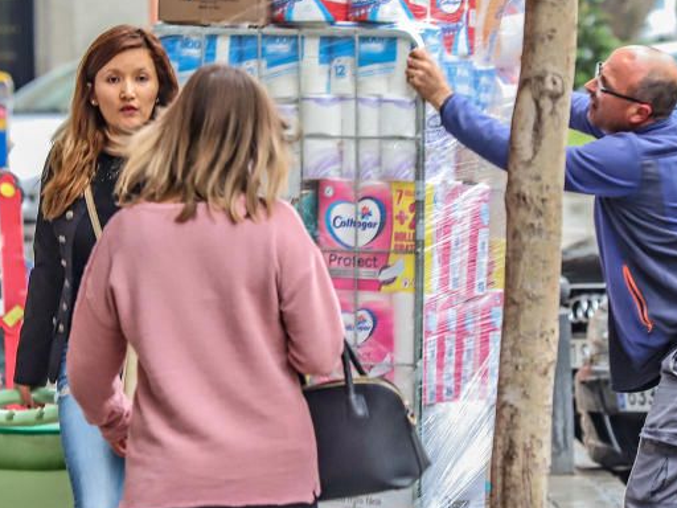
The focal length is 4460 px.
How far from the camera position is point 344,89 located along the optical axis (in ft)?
40.0

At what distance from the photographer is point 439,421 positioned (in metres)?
12.5

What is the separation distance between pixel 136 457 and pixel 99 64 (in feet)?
9.03

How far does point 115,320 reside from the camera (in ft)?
30.5

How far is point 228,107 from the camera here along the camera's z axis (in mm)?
9189

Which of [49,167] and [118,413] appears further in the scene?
[49,167]

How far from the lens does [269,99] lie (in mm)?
9383

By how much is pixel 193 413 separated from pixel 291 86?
3359 millimetres

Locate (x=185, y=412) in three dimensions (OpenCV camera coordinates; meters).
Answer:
(-0.31, 0.32, 9.05)

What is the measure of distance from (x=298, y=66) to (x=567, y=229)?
12873mm

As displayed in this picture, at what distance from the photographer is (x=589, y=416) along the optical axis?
19251 mm

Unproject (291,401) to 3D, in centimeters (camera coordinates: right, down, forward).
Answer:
(-10, 30, 919)

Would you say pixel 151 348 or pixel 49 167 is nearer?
pixel 151 348

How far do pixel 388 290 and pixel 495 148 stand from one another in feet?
3.07

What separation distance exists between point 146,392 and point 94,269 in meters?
0.30

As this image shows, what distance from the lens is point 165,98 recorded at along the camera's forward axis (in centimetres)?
1192

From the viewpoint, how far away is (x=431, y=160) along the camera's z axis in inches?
483

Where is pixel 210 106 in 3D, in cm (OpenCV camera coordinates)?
(-26, -30, 920)

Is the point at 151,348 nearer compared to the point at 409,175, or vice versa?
the point at 151,348

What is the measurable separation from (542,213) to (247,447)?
109 cm

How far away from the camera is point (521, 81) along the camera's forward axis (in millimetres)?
9832
